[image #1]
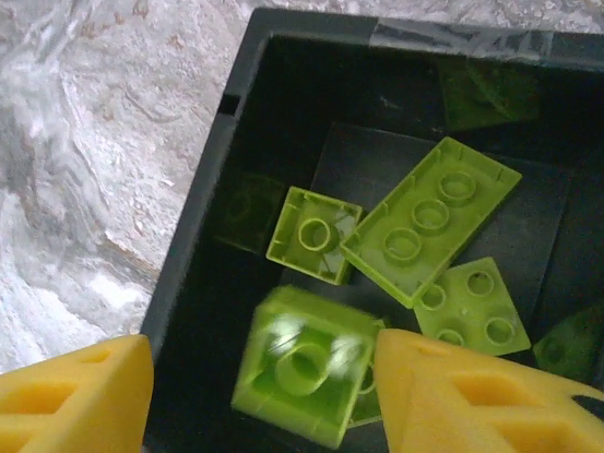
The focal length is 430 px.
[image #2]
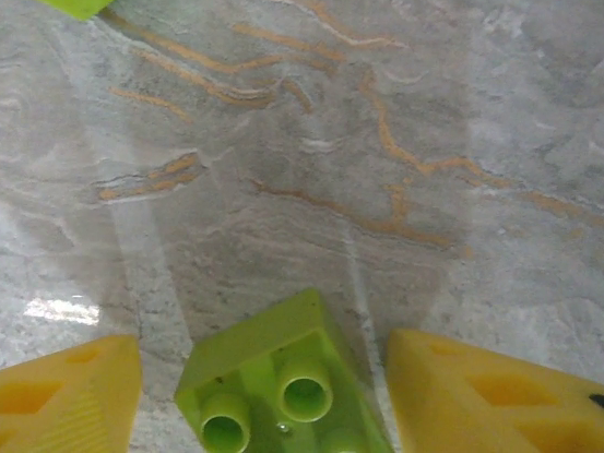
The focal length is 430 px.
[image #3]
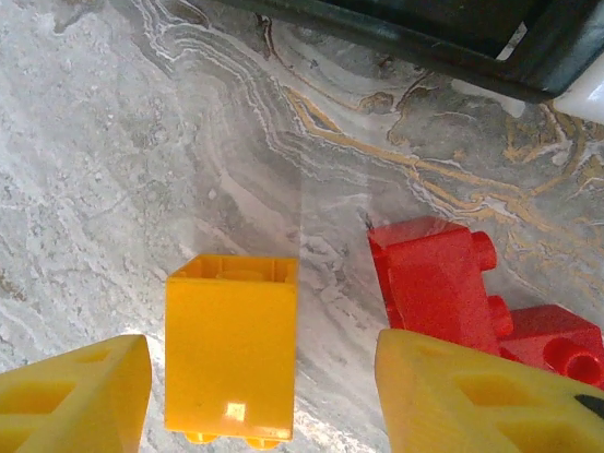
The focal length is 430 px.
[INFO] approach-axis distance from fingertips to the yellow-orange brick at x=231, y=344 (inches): 0.3
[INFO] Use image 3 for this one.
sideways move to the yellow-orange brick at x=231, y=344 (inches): left: 0.3
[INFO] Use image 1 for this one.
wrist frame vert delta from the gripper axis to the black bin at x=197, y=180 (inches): up: 0.7
